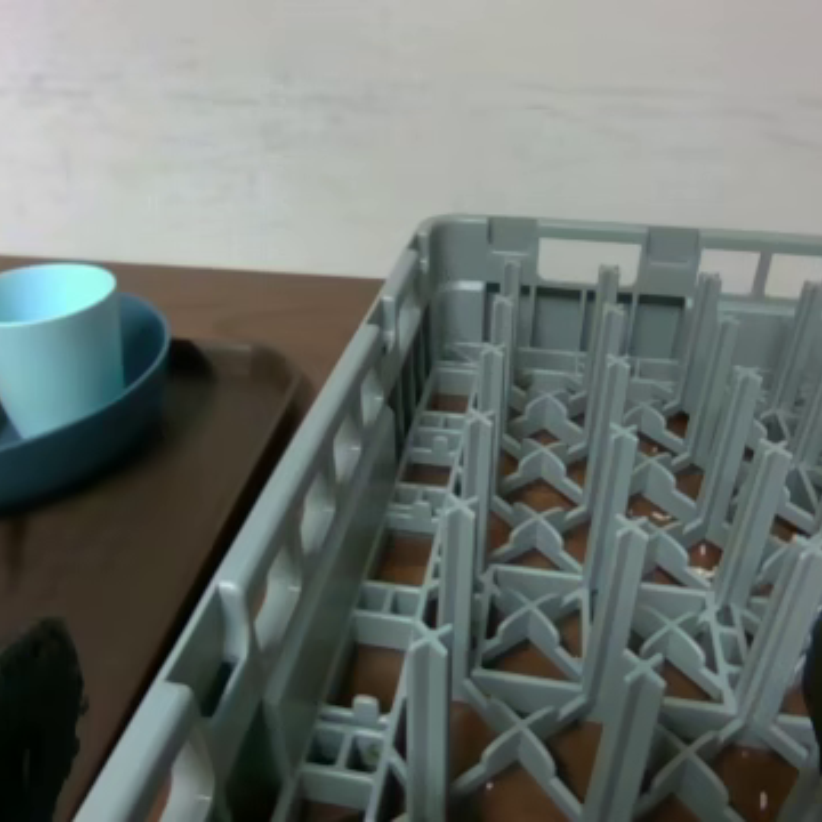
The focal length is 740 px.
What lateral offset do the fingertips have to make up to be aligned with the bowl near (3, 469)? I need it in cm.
Approximately 20 centimeters to the left.

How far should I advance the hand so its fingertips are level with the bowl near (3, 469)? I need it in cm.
Something like 22 centimeters.

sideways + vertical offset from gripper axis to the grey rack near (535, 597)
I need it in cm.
It's 4 centimeters to the right and 13 centimeters down.

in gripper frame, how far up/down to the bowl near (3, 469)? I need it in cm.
The gripper's vertical error to the bowl near (3, 469), expressed in its own frame, is 10 centimeters down.

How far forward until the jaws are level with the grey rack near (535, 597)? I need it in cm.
Approximately 17 centimeters.

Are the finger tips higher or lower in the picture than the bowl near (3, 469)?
The finger tips are lower in the picture.

